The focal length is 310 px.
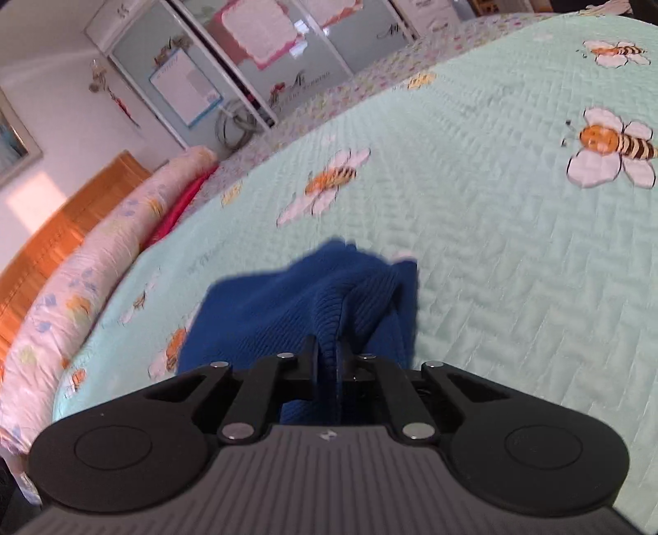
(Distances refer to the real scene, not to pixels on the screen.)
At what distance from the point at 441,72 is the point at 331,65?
173.2 cm

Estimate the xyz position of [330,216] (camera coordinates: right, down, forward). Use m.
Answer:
(-0.002, -0.064, 0.368)

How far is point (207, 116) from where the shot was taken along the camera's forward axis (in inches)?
84.62

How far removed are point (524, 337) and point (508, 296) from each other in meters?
0.030

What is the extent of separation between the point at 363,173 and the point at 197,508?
40.4 centimetres

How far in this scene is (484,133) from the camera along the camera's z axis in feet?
0.954

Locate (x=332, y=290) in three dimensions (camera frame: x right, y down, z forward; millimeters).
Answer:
(1, 10, 144)

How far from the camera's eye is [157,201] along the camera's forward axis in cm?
115.0

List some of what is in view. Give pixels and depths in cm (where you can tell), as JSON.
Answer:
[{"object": "pink floral rolled quilt", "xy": [82, 268], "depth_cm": 76.7}, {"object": "orange wooden headboard", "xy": [54, 235]}, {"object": "blue garment", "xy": [296, 305], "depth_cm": 15.5}, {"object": "bedspread", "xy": [494, 231], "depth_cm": 19.9}]

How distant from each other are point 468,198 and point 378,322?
0.160 metres

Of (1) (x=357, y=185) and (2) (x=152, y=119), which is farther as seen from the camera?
(2) (x=152, y=119)

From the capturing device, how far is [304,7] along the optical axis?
1.592 metres

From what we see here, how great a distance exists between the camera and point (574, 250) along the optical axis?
14.6 cm

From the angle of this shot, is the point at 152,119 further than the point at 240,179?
Yes

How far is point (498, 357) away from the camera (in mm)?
141

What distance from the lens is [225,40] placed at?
67.97 inches

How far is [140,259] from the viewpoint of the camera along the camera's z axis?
980 millimetres

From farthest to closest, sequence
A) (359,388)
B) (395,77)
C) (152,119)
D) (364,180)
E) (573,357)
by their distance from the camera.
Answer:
(152,119) → (395,77) → (364,180) → (573,357) → (359,388)
